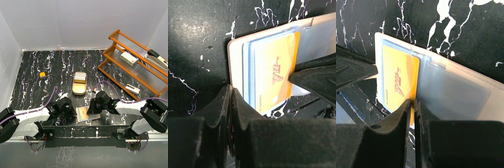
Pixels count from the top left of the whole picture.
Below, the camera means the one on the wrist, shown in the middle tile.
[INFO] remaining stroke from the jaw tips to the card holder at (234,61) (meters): 0.011
